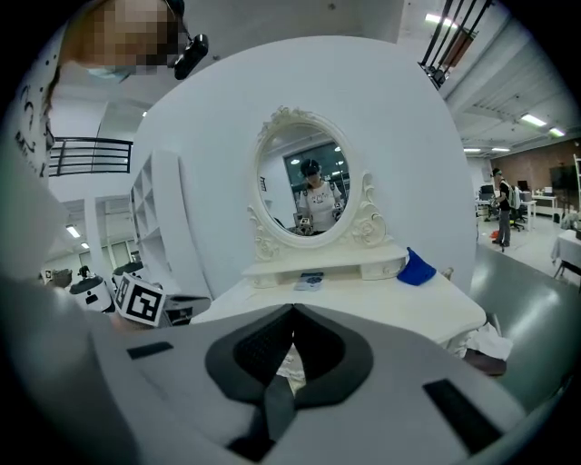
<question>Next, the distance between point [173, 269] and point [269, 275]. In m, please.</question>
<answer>0.800 metres.</answer>
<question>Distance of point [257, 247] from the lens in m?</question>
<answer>0.747 metres.</answer>
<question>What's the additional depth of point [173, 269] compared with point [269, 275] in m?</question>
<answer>0.196 metres.</answer>
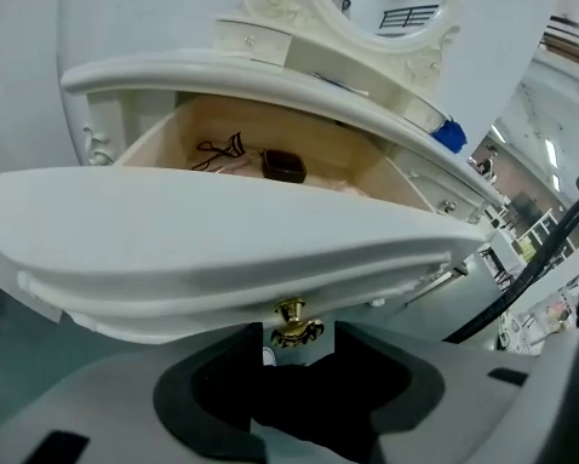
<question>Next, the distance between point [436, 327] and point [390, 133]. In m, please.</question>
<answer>1.300 metres.</answer>
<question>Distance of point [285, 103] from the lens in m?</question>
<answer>0.175 metres.</answer>
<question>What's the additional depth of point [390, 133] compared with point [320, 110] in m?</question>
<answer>0.033 metres.</answer>
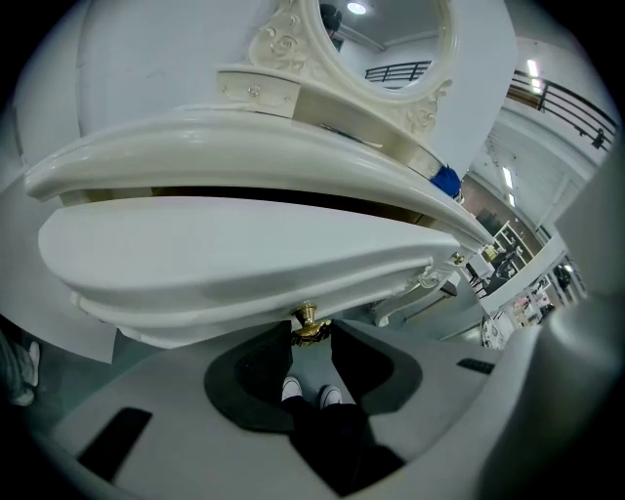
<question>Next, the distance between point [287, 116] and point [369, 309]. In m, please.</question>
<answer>1.000 metres.</answer>
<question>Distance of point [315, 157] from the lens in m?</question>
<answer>0.064 metres.</answer>
